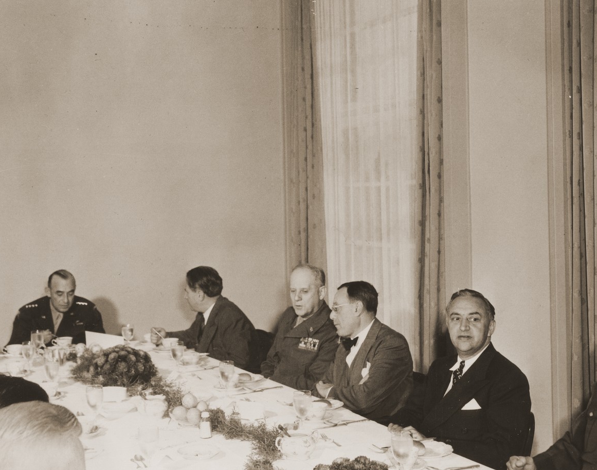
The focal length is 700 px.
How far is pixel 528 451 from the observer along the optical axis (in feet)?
9.99

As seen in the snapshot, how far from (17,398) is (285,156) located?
4749mm

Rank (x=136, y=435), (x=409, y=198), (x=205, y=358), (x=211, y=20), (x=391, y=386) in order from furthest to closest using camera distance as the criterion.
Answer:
(x=211, y=20) > (x=409, y=198) > (x=205, y=358) > (x=391, y=386) > (x=136, y=435)

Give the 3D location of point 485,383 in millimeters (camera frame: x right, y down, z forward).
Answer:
(824, 654, 3090)

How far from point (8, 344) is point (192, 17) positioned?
3.27 m

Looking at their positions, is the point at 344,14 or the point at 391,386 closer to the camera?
the point at 391,386

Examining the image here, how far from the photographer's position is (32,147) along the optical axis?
5.66 meters

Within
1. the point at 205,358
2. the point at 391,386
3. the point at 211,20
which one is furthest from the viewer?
the point at 211,20

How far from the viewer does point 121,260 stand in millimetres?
6074

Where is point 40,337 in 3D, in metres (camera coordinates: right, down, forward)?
(-1.57, 0.63, 4.23)

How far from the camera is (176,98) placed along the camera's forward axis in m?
6.32

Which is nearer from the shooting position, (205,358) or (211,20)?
(205,358)

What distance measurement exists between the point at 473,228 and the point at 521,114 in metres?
0.85

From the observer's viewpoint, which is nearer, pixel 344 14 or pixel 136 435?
pixel 136 435

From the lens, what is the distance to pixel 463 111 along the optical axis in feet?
15.4

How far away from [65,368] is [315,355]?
147 centimetres

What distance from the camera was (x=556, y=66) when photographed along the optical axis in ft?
13.1

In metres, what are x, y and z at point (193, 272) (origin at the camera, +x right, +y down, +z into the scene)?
(-0.73, 0.26, 4.85)

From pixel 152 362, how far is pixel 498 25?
2.93 m

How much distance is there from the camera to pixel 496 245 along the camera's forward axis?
450 centimetres

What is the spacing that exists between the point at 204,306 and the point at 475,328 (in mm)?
2276

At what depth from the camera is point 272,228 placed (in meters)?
6.83

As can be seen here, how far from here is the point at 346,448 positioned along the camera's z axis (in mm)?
2567
